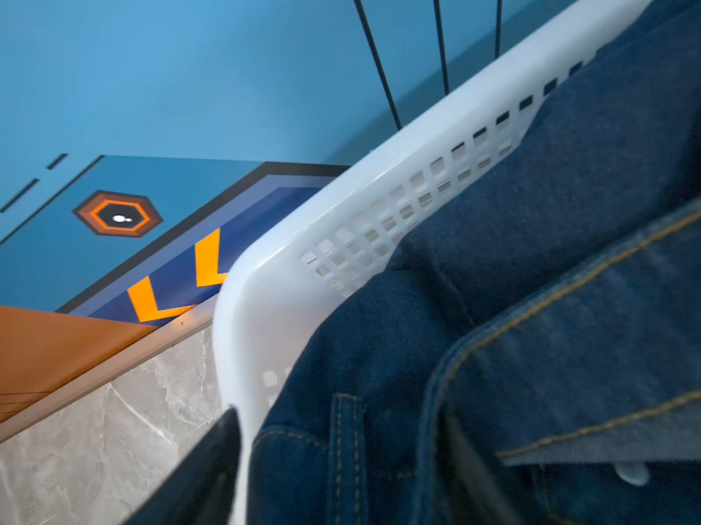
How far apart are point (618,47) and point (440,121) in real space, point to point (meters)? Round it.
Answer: around 0.07 m
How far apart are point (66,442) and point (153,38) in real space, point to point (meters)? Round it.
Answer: around 0.40 m
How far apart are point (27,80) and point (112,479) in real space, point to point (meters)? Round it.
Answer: around 0.32 m
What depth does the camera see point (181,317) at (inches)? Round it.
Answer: around 12 in
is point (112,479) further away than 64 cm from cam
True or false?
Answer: false
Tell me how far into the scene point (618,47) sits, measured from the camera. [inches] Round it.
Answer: around 4 in
